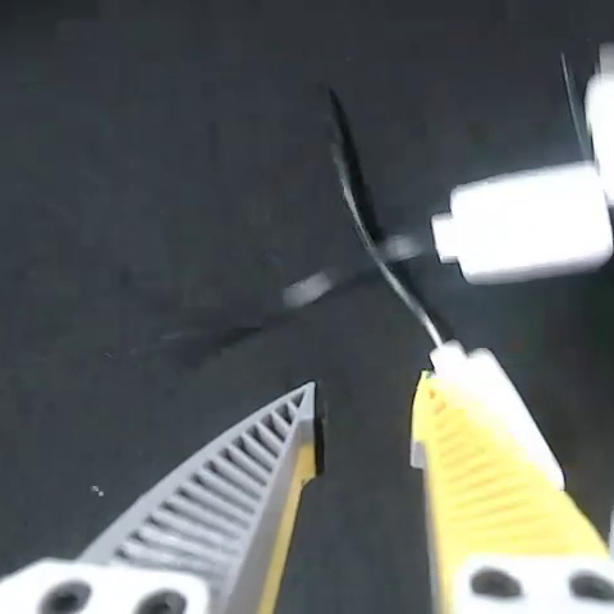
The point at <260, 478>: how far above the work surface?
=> ~11.6 cm
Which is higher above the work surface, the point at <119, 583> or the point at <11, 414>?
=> the point at <119, 583>
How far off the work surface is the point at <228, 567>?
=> ~13.3 cm
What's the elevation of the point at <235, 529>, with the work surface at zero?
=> ~12.6 cm
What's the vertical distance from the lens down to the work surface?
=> ~20.9 cm
